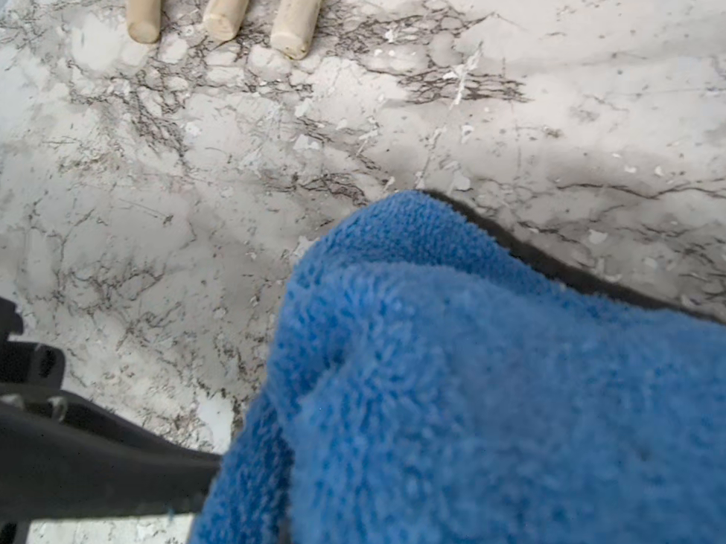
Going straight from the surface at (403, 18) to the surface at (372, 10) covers 2.3 centimeters.
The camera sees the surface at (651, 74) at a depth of 21.9 centimeters.
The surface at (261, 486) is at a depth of 9.9 centimeters.
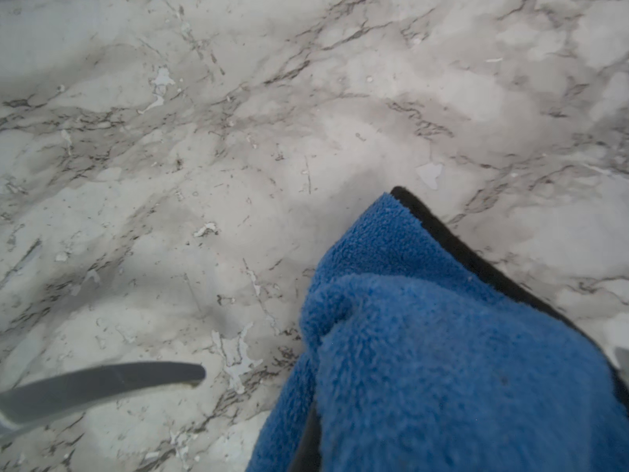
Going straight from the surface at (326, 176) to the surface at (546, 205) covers 12.2 centimeters.
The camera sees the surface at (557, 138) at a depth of 13.8 centimeters.
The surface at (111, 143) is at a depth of 16.0 centimeters.
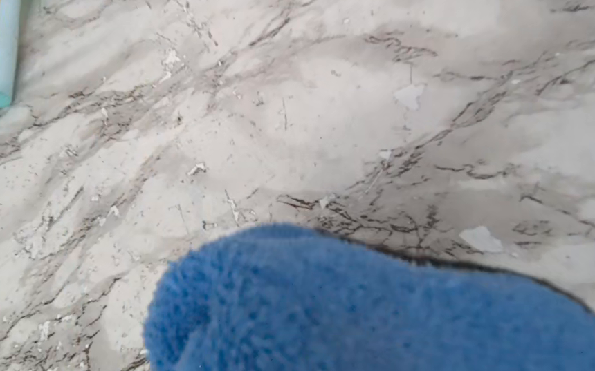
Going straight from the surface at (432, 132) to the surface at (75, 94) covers 25.4 centimeters.
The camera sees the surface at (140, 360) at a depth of 23.8 centimeters.
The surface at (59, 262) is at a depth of 27.6 centimeters.
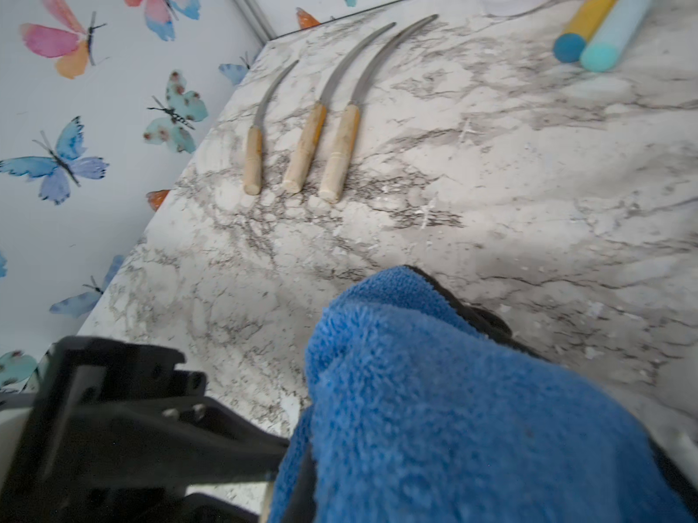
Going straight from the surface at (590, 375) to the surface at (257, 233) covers 33.5 centimeters.
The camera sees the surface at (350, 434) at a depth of 6.7 centimeters.
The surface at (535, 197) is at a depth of 23.0 centimeters.
